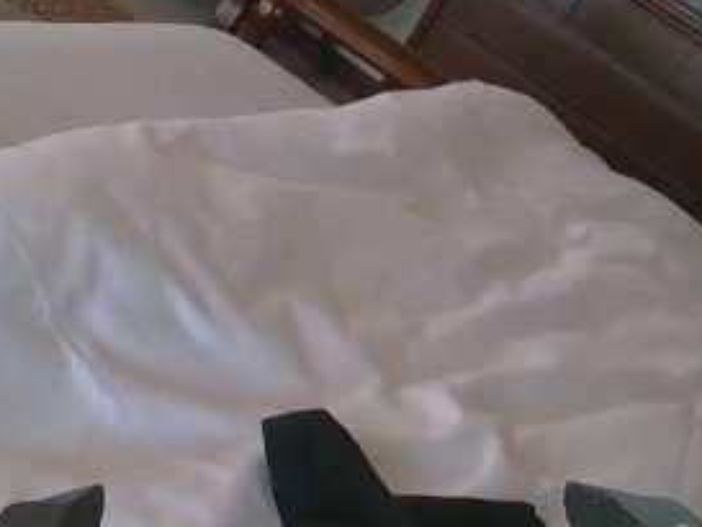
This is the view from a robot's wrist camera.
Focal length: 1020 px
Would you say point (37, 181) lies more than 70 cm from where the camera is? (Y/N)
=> N
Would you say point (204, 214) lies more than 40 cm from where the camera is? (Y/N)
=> Y
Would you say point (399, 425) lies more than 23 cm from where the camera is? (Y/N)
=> Y
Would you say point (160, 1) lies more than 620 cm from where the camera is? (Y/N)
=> N
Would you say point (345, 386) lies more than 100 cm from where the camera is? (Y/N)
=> N
